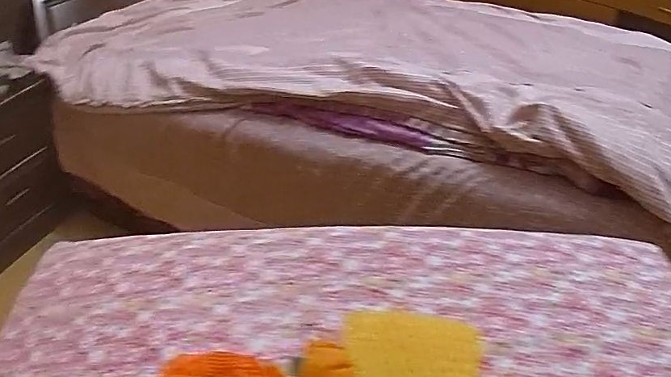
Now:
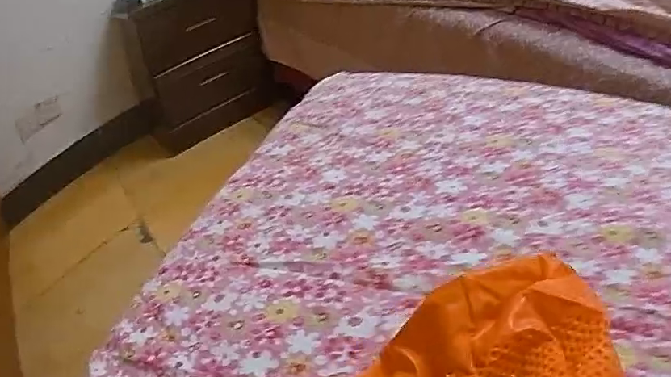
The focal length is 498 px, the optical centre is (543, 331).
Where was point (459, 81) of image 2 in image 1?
[127, 243]
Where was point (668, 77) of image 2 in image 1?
[380, 153]
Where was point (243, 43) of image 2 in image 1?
[41, 157]
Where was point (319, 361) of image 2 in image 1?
out of view
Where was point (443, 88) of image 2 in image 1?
[114, 254]
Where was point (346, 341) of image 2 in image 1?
out of view
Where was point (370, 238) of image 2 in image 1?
out of view
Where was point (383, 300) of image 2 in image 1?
out of view
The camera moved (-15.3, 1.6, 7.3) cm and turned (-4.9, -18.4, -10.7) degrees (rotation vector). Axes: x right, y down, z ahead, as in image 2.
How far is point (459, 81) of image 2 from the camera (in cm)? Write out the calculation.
Same point in image 1: (127, 243)
Lens distortion: too large to triangulate
Depth by eye ~ 30.2 cm
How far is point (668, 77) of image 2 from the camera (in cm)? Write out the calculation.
Same point in image 1: (380, 153)
Lens distortion: too large to triangulate
Depth by eye ~ 68.1 cm
